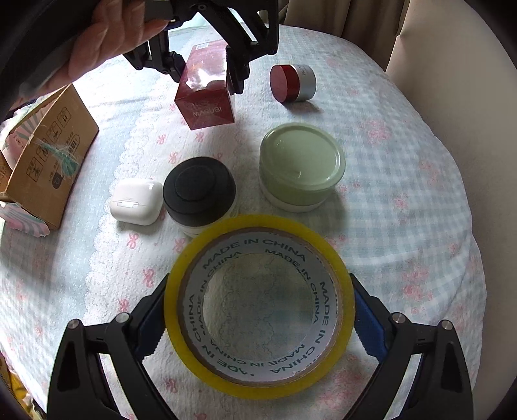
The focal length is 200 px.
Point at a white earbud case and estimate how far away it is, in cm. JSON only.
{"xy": [137, 202], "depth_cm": 14.7}
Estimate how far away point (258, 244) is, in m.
0.102
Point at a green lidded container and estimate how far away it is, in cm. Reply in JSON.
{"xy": [300, 165], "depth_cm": 13.8}
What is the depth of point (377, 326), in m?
0.064
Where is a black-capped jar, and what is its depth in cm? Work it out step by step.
Location: (199, 191)
Endpoints: (168, 213), (230, 171)
Size in pixels = √((230 − 168)² + (213 − 171)²) = 75 px
Actual size ≈ 4.9 cm
Depth = focal length × actual size / size in pixels = 200 × 4.9 / 75 = 13.1 cm
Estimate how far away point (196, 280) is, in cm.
9.5
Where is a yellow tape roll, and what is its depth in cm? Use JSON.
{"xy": [258, 365], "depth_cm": 8.4}
